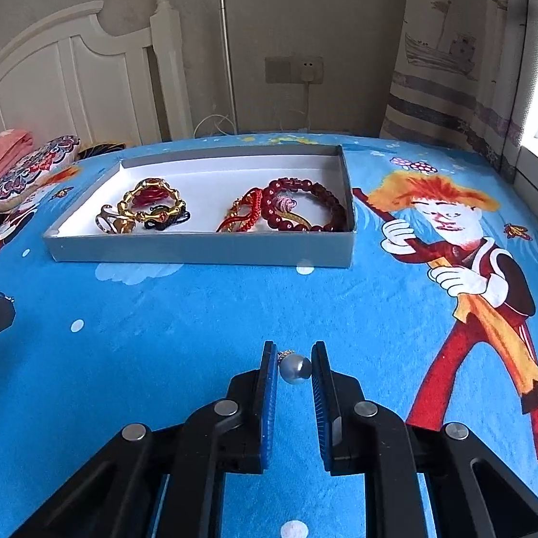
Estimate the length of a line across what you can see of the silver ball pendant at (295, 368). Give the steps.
Physical span ~ 1.3 cm
Edges: (295, 353), (295, 384)
Apparent span = 384 - 353 = 31 px
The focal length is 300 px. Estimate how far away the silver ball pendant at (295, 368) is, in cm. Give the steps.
Distance = focal length * physical span / apparent span = 300 * 1.3 / 31 = 12.6 cm
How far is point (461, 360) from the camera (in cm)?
15.9
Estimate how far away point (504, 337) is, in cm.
16.7
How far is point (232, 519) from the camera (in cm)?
10.5
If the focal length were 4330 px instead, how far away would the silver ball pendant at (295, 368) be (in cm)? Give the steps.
Distance = focal length * physical span / apparent span = 4330 * 1.3 / 31 = 181.6 cm
